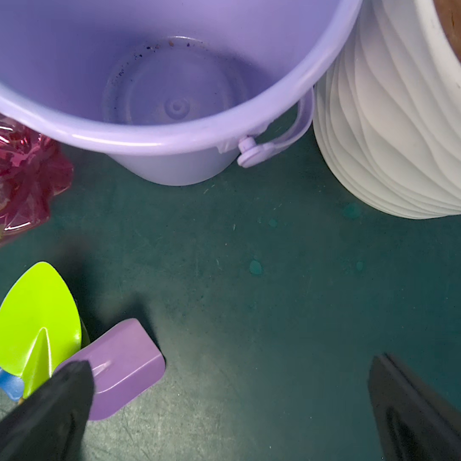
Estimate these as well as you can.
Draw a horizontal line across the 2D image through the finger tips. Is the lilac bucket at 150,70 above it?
yes
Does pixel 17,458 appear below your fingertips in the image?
yes
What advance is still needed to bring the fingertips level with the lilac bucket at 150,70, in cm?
27.8 cm
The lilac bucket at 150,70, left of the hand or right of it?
left
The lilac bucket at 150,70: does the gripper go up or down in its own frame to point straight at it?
up
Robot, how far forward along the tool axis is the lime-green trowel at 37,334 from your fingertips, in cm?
12.0 cm
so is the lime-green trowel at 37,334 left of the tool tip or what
yes
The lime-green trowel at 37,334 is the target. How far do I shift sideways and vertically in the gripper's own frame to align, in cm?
16.5 cm left, 11.0 cm down
